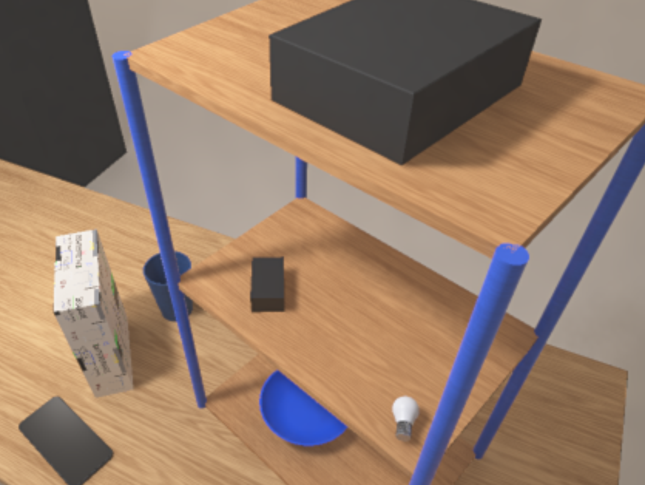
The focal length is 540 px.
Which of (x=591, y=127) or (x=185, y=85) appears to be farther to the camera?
(x=185, y=85)

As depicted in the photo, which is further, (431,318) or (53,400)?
(53,400)

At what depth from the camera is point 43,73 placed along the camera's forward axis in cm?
190.7

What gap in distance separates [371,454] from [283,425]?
0.133 metres

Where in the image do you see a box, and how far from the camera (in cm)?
(91,312), 70.6 cm

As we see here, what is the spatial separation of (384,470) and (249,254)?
0.365m

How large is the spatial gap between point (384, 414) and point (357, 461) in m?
0.288

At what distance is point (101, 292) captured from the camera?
2.384 ft

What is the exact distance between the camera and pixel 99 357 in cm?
76.9

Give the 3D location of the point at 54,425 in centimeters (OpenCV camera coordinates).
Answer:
(-40.8, 27.9, 78.3)

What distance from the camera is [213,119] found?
2.691 meters

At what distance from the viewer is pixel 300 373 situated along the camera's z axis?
55.2cm

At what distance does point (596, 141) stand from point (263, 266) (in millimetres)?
366

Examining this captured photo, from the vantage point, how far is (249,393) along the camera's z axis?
0.841m

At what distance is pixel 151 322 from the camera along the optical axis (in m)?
0.948

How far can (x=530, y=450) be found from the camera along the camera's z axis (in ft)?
2.651

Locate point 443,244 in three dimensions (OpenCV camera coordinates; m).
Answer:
(0.445, 0.010, 2.076)

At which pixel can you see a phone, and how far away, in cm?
(65,442), 76.4 cm

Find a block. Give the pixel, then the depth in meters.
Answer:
[267, 284], 0.607 meters
